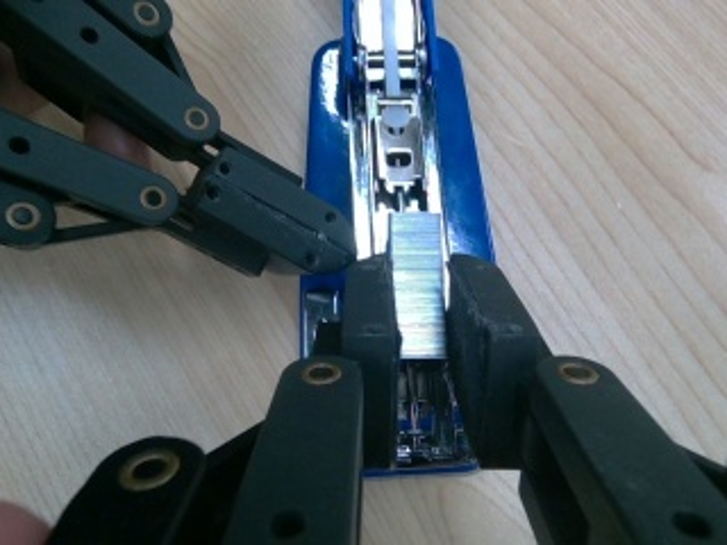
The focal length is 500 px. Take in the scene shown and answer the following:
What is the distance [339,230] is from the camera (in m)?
0.108

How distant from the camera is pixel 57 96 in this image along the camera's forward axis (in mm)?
127

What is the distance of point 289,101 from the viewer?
167 mm

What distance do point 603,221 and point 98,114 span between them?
14.4 centimetres

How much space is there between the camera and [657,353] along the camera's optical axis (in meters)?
0.144

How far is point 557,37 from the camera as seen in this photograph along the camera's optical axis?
0.565 ft

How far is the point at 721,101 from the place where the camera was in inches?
6.49

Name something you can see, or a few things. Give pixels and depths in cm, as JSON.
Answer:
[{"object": "open blue stapler", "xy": [400, 171], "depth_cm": 12.0}, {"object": "staple strip", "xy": [419, 284], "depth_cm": 9.5}]

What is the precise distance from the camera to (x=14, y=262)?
0.155m

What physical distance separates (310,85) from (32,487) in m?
0.142

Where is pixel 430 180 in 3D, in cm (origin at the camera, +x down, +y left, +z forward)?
(-2.3, -1.7, 12.1)

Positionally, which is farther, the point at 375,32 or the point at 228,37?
the point at 228,37

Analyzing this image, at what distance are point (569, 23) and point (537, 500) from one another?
16.8 centimetres

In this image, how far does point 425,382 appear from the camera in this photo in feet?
0.335

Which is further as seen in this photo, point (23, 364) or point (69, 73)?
point (23, 364)

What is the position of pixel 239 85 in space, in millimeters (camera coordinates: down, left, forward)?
(-64, 42, 169)

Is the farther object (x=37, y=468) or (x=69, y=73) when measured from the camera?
(x=37, y=468)

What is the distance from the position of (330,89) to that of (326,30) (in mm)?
34
